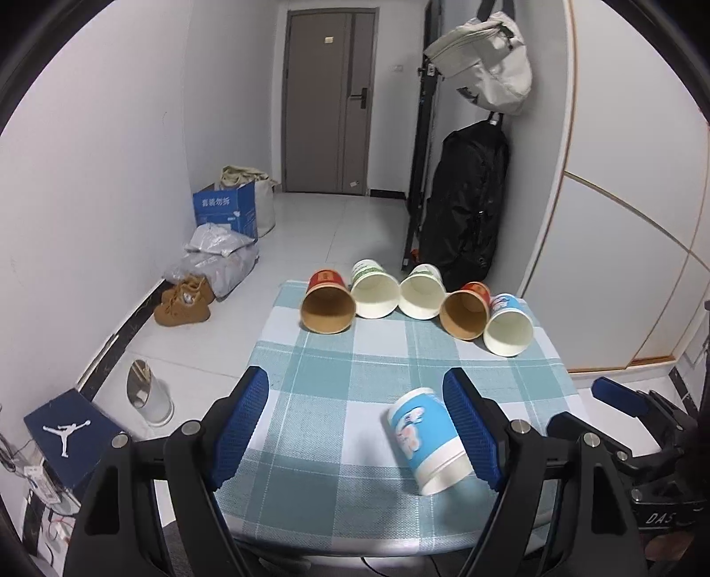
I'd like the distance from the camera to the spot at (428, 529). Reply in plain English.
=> From where the picture was taken, the spot at (428, 529) is about 165 mm away.
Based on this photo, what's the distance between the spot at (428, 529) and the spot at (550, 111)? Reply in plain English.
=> The spot at (428, 529) and the spot at (550, 111) are 677 mm apart.
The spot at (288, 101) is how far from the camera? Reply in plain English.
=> Relative to the camera, the spot at (288, 101) sits at a depth of 2028 mm.
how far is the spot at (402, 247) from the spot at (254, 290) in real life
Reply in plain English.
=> distance from the spot at (254, 290) to the spot at (402, 247) is roughly 930 mm
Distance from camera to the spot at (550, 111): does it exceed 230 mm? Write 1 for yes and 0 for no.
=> 1
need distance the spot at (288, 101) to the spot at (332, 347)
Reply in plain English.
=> The real-world distance between the spot at (288, 101) and the spot at (332, 347) is approximately 2652 mm.
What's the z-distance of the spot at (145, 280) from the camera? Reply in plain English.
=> The depth at the spot at (145, 280) is 937 mm.
